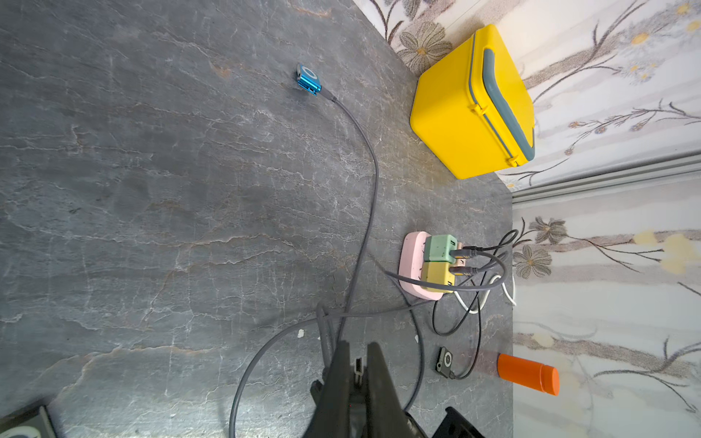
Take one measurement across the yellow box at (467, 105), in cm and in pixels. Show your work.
Real size ≈ 23.5 cm
Endpoints: (443, 57), (500, 169)
Apparent size = √((500 - 443)² + (169 - 57)²) = 126 px
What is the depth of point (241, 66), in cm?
28.3
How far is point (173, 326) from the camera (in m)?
0.214
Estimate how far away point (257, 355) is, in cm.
25.5
